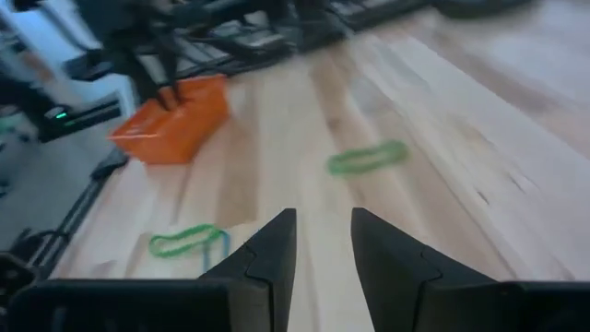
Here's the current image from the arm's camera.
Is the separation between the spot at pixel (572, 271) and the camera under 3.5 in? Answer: No.
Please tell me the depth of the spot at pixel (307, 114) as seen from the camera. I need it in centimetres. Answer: Approx. 39.4 cm.
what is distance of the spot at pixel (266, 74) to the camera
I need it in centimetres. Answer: Approx. 55.0 cm.
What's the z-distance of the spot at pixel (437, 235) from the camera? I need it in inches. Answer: Approx. 8.3 in.
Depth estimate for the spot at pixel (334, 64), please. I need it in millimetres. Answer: Approx. 492 mm.
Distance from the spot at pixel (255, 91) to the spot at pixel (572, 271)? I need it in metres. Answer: Approx. 0.446 m.
